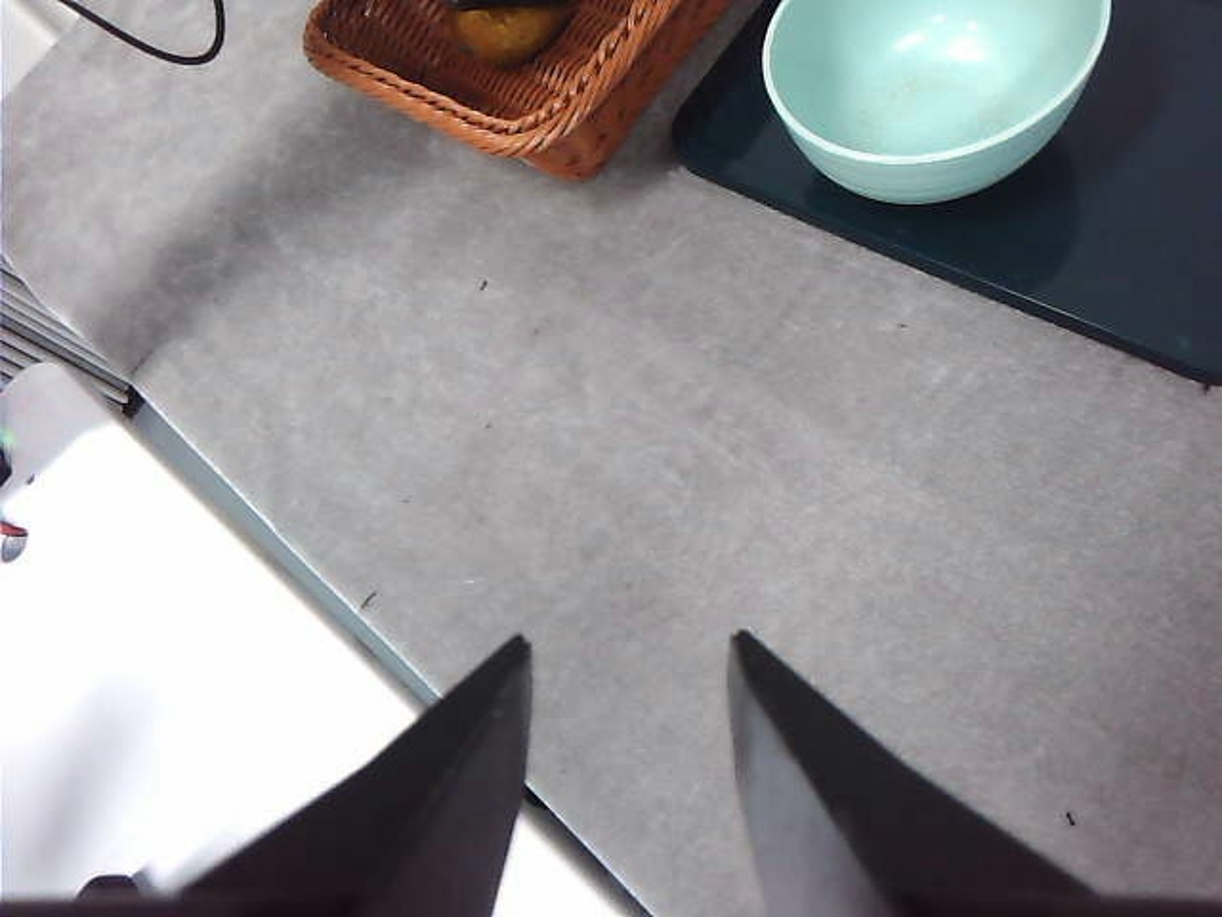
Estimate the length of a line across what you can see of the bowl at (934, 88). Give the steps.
Actual span ≈ 10.5 cm
Edge pixels: (770, 102), (1075, 102)
Span in pixels = 1075 - 770 = 305 px
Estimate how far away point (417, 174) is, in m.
0.470
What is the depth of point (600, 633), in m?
0.333
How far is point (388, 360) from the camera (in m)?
0.426
